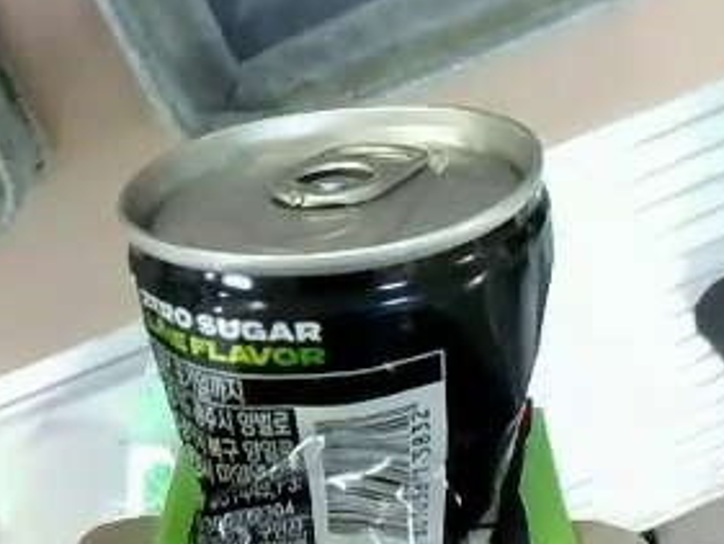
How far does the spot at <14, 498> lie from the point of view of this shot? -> About 30.4 in
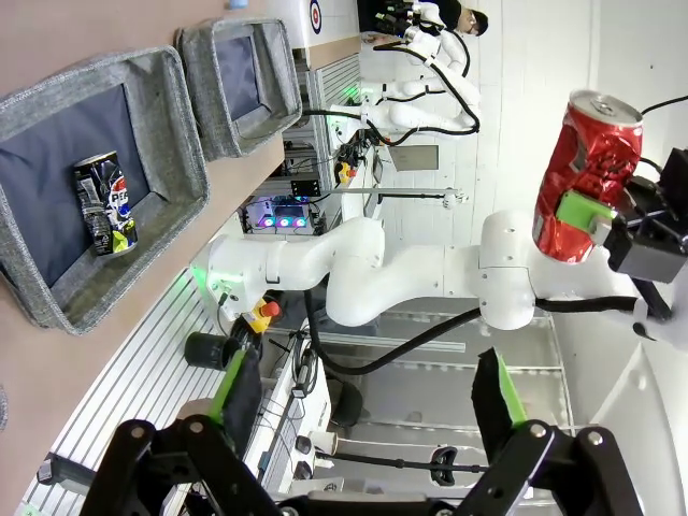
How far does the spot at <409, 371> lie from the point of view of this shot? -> About 143.2 in
